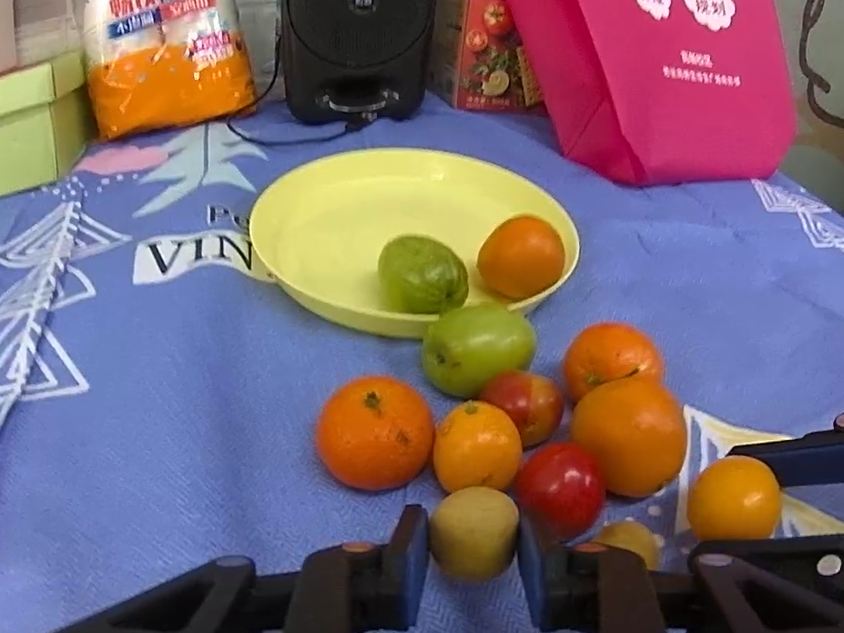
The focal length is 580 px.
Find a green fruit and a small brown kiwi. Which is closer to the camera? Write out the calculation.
Green fruit: pixel (423, 275), depth ~ 25.2 cm
Small brown kiwi: pixel (473, 542), depth ~ 13.9 cm
Depths: 13.9 < 25.2
Answer: small brown kiwi
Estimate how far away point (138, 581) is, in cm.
14.9
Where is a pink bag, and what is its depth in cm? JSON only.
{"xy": [638, 18], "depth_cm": 39.8}
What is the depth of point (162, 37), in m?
0.355
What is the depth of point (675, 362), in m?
0.270
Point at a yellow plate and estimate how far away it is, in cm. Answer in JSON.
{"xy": [328, 219], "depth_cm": 32.4}
